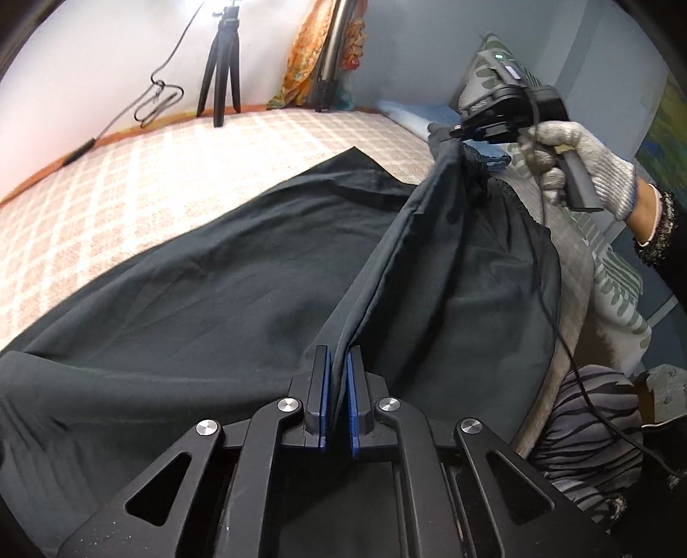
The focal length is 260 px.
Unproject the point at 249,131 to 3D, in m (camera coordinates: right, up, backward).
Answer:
(-0.128, 0.219, -0.318)

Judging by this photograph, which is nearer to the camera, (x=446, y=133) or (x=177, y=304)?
(x=177, y=304)

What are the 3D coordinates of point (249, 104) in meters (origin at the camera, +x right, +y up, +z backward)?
(-0.177, 0.354, -0.412)

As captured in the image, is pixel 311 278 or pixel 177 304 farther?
pixel 311 278

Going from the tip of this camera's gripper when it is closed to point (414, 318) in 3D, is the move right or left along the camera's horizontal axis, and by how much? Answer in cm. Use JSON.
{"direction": "right", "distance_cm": 4.7}

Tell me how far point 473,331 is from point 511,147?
0.758 metres

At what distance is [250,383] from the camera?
0.124 meters

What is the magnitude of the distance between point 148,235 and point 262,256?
0.106m

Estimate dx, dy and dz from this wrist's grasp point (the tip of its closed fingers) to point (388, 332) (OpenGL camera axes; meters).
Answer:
(0.028, 0.008, -0.016)

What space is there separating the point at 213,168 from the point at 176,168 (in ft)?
0.153

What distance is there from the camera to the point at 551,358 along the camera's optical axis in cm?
17.3

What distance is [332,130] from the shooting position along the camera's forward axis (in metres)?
0.374

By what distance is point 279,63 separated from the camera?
371 mm

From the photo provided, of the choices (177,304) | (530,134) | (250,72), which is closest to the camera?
(177,304)

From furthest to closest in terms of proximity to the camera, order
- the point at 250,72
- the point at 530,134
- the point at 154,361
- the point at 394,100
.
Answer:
the point at 394,100, the point at 250,72, the point at 530,134, the point at 154,361

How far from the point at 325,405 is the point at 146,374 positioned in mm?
108

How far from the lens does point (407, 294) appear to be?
0.163 metres

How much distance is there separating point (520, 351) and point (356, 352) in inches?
6.22

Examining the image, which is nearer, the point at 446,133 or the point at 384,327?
the point at 384,327

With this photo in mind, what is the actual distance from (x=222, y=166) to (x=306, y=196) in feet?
0.397

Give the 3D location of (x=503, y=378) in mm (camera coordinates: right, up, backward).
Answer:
(121, -69, -160)

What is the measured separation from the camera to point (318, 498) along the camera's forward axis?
0.315 ft

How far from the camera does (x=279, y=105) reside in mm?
418

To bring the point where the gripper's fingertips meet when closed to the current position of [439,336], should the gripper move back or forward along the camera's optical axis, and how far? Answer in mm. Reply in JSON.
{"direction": "forward", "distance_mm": 36}

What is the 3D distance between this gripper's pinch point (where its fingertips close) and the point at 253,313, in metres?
0.060

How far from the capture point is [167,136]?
27.9 cm

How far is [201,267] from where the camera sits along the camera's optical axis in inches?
6.23
